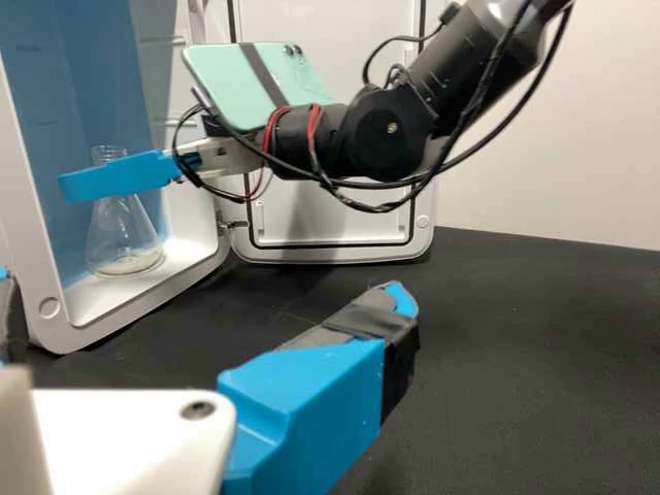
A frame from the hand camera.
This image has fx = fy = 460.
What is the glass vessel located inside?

An open white cabinet-like box

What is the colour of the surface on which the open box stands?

Black

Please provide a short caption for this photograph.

Robot arm reaching towards a glass flask

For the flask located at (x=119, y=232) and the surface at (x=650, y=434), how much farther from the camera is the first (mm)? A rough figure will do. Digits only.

177

